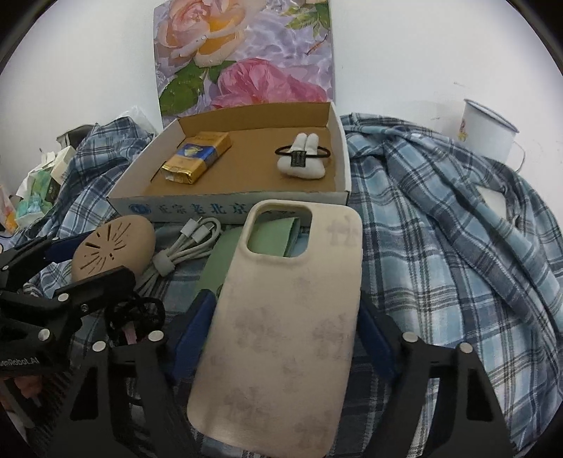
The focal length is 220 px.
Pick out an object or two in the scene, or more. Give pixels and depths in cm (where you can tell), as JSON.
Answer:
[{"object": "green sheet", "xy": [214, 267], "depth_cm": 14.8}, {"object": "white mug", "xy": [485, 130]}, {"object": "cream phone case", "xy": [281, 334], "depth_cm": 9.0}, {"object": "coiled white cable", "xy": [190, 246]}]

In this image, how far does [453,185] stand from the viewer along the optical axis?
159 mm

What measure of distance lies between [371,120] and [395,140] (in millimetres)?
85

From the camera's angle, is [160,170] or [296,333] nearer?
[296,333]

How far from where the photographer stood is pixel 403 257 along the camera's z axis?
150mm

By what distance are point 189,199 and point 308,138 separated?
0.13 meters

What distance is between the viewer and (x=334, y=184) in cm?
19.7

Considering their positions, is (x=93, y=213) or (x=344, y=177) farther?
(x=93, y=213)

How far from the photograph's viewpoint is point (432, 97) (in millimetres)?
256

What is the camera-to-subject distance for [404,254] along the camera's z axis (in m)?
0.15

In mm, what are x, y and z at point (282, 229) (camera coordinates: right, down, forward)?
(1, -3, 135)

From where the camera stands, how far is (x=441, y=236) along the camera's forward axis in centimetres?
15.5

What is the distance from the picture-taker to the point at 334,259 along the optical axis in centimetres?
10.7

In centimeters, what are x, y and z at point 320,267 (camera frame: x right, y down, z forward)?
(2.0, 1.6, 10.5)

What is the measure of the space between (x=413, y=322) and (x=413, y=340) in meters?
0.06

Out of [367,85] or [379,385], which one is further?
[367,85]

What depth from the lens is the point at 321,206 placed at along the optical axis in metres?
0.12

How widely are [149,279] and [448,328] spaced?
0.23 m
